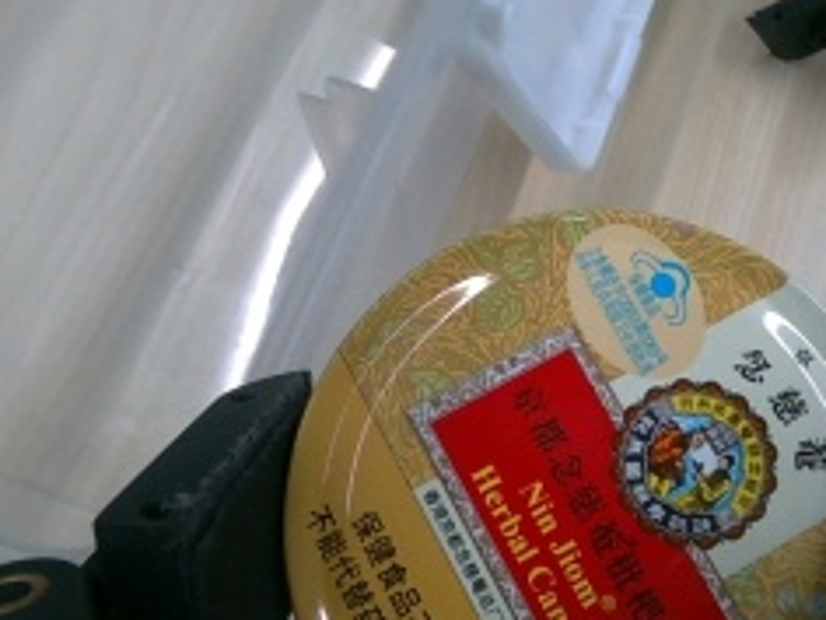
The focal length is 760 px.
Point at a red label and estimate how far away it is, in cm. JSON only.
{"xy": [628, 611], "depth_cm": 7.8}
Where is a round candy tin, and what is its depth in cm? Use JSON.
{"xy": [600, 527], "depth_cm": 7.9}
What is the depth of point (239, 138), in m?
0.247
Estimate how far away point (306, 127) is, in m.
0.250
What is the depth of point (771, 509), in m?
0.079
